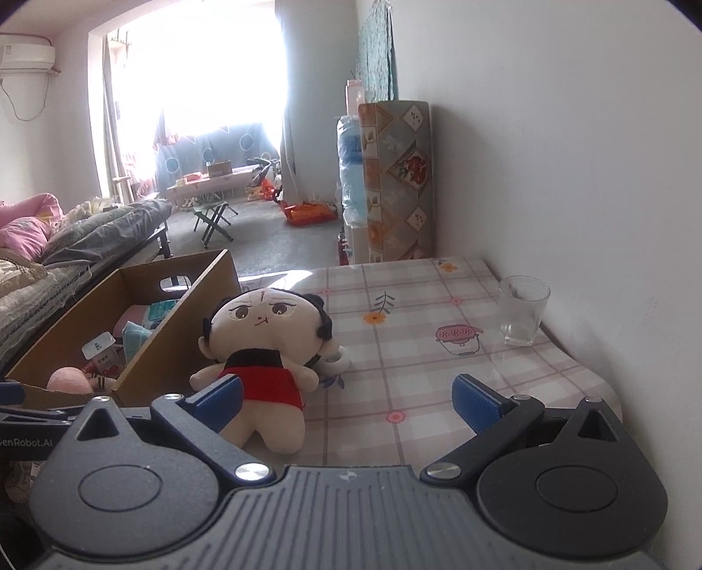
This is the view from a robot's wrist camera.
<question>In terms of distance from the camera, does the point at (300, 50) exceed the point at (444, 431)? Answer in JSON.</question>
<answer>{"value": true}</answer>
<question>ok so the point at (392, 306) and the point at (154, 165), which one is further away from the camera in this shot
Answer in JSON.</question>
<answer>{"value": "point at (154, 165)"}</answer>
<question>is the point at (173, 322) closer than 20 cm to the camera
Answer in JSON.</question>
<answer>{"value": false}</answer>
<question>Can you tell if the point at (487, 280) is more than 30 cm away from the camera? Answer in JSON.</question>
<answer>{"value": true}</answer>
<question>Please tell me the depth of the point at (446, 76) as seen from the camera. (Unit: cm) Answer in JSON.</question>
<answer>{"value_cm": 67.2}</answer>
